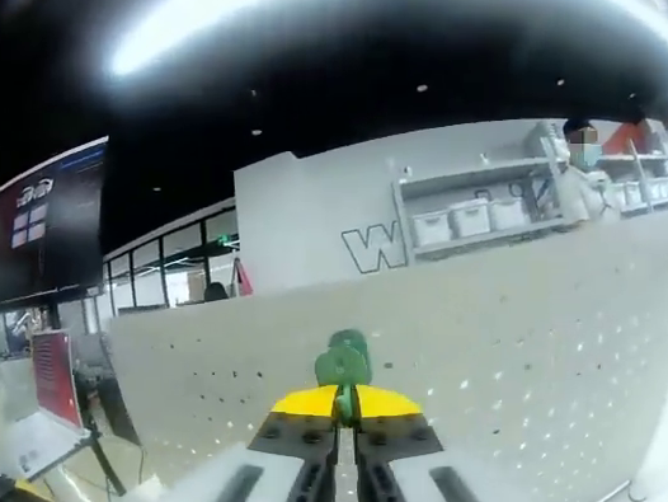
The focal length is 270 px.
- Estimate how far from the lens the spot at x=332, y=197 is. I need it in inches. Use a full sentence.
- The spot at x=332, y=197 lies at roughly 111.2 in from the camera.
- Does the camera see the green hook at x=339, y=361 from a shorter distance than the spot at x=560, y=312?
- yes
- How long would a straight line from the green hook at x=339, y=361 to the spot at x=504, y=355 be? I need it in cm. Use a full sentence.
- A string stretched from the green hook at x=339, y=361 to the spot at x=504, y=355 would measure 12.3 cm.
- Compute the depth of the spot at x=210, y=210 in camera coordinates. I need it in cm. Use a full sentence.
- Measured from the camera, the spot at x=210, y=210 is 386.8 cm away.
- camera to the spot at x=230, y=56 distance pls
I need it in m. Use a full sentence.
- From the lens, the spot at x=230, y=56 is about 1.496 m away.
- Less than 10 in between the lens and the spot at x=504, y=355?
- yes
